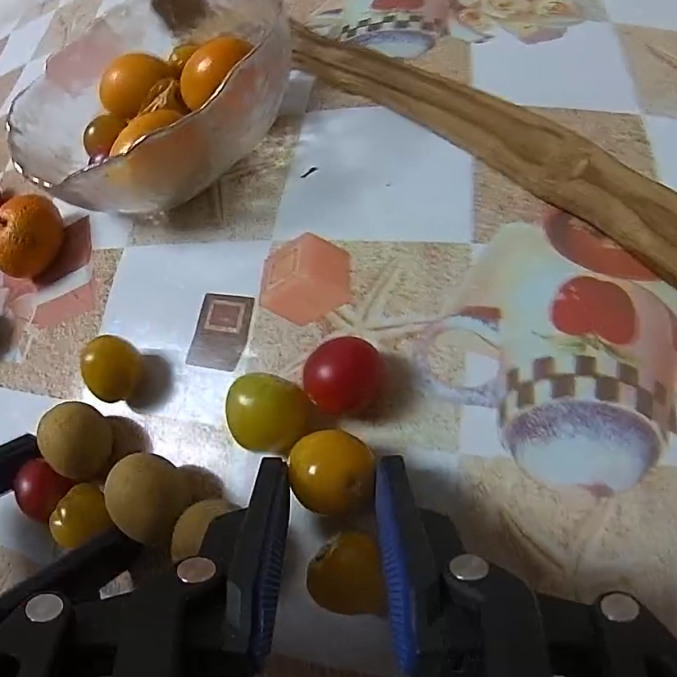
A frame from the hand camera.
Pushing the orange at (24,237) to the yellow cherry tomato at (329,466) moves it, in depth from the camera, closer
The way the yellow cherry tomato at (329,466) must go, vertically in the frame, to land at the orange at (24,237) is up.
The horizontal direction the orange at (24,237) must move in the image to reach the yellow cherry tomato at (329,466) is right.
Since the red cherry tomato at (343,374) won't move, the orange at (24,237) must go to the right in the image to meet it.
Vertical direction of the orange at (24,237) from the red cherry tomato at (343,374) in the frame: up
